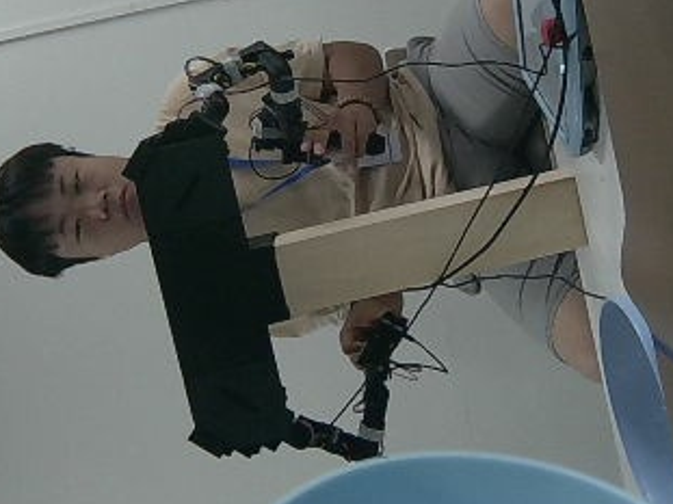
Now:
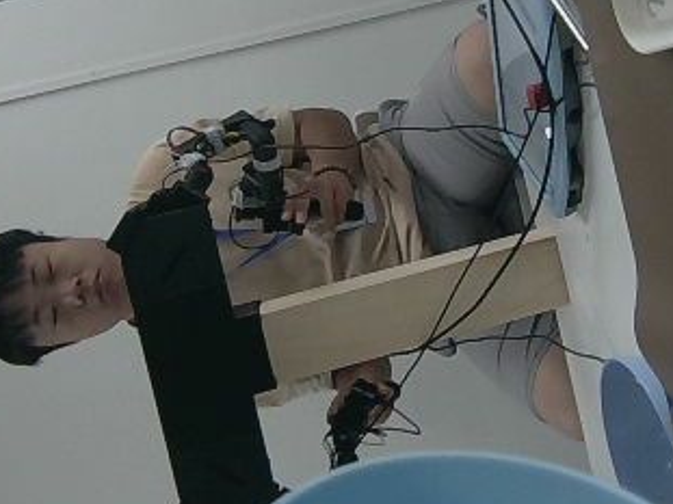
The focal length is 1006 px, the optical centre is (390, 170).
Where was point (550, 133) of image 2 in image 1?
[564, 69]
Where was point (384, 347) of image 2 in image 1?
[398, 282]
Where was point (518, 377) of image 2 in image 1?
[539, 319]
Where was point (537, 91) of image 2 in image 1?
[551, 26]
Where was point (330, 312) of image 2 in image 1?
[343, 246]
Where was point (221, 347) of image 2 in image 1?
[235, 277]
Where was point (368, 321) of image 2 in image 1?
[381, 256]
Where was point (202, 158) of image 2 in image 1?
[218, 89]
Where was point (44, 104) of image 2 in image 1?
[83, 35]
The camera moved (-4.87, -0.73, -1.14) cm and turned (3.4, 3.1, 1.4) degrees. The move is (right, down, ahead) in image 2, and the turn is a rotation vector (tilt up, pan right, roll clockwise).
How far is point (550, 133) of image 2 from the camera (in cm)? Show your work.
Same point in image 1: (564, 69)
Lens distortion: small
With the camera's turn undone = (564, 69) rotated by (-3.4, -3.1, -1.4) degrees = (506, 126)
Disparity in x = 506 − 550 = -44 px
Pixels from centre = 506 − 390 = 116 px
Depth = (focal length × move right − pixels from centre × move ahead) / disparity = (1006 × (-4.87) − 116 × (-1.14)) / (-44) = (-4899.22 − (-132.24)) / (-44) = -4766.98 / (-44) = 108.3 cm
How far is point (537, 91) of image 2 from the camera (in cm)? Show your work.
Same point in image 1: (551, 26)
Lens distortion: small
With the camera's turn undone = (551, 26) rotated by (-3.4, -3.1, -1.4) degrees = (492, 84)
Disparity in x = 492 − 537 = -45 px
Pixels from centre = 492 − 390 = 102 px
Depth = (focal length × move right − pixels from centre × move ahead) / disparity = (1006 × (-4.87) − 102 × (-1.14)) / (-45) = (-4899.22 − (-116.28)) / (-45) = -4782.94 / (-45) = 106.3 cm
